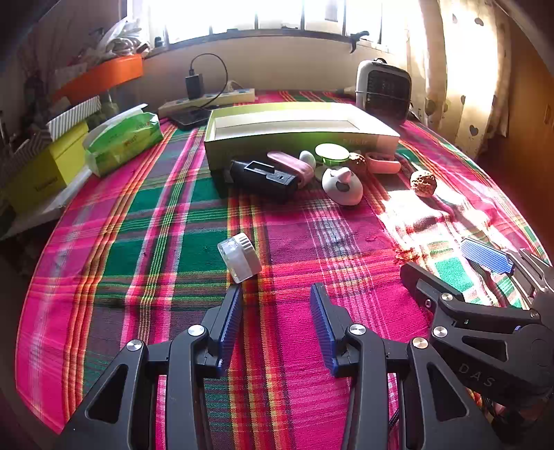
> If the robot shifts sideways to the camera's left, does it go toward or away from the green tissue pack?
toward
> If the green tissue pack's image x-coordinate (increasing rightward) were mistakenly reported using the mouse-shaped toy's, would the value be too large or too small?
too large
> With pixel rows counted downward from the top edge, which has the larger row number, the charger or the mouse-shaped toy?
the mouse-shaped toy
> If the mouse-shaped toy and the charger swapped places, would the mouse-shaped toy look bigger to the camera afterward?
no
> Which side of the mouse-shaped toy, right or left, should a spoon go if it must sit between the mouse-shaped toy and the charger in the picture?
left
